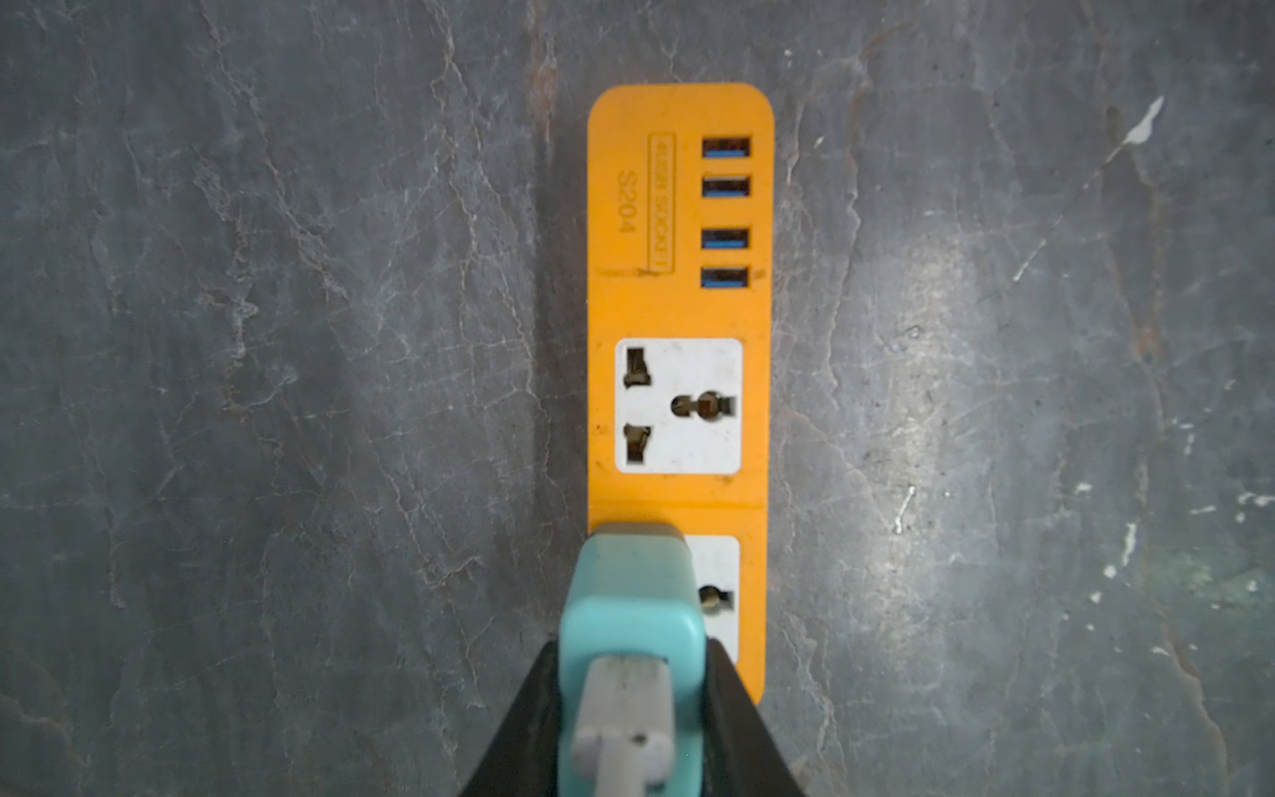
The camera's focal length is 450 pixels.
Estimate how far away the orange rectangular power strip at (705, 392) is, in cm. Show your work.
True size ≈ 4.8 cm
Edge pixels: (588, 392), (769, 392)
Size in pixels = 769 − 588 = 181 px
Depth = focal length × true size ÷ size in pixels = 450 × 4.8 ÷ 181 = 11.9 cm
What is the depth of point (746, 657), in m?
0.121
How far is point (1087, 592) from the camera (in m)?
0.147
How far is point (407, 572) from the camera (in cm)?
15.5
